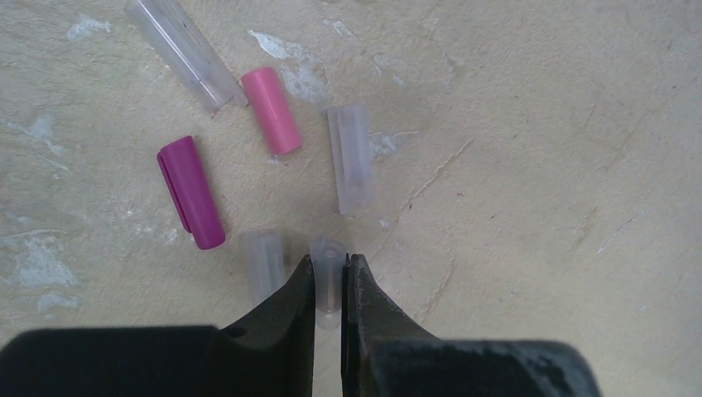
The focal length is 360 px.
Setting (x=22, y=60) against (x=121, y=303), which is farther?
(x=121, y=303)

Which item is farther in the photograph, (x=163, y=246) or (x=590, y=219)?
(x=590, y=219)

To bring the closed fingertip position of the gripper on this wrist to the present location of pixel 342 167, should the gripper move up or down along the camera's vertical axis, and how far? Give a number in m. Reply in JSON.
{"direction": "up", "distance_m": 0.038}

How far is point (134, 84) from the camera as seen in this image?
12.3 centimetres

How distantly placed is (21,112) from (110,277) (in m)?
0.065

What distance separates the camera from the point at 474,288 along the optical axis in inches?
7.01

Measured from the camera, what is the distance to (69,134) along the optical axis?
0.123m

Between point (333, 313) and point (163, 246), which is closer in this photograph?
point (163, 246)

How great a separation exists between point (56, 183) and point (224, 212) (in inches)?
2.29

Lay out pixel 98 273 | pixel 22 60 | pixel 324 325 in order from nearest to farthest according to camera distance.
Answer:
pixel 22 60 → pixel 98 273 → pixel 324 325

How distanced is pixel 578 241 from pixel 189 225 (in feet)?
0.612

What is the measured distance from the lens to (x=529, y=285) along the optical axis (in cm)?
18.5

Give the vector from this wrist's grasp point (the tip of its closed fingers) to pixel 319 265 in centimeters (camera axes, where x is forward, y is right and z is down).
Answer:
(0.6, -0.8, 0.4)

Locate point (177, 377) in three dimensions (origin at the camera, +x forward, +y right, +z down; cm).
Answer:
(3.2, -1.6, 1.6)

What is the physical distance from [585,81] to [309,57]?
0.413 ft

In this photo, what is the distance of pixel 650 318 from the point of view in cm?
21.2

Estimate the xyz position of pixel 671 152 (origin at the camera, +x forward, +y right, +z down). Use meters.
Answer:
(0.183, 0.164, -0.025)

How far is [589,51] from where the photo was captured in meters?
0.157

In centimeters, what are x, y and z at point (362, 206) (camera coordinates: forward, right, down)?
(15.3, 0.2, 0.2)

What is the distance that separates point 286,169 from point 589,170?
0.147 metres

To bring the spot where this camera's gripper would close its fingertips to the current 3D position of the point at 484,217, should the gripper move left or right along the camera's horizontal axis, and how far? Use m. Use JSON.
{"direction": "right", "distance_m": 0.069}

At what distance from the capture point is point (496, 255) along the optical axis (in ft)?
0.576

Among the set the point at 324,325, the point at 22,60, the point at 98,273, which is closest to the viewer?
the point at 22,60

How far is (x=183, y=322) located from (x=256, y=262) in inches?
1.63

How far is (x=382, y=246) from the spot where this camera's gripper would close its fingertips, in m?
0.023

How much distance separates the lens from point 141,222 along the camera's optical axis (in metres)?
0.136

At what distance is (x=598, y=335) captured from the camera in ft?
0.677
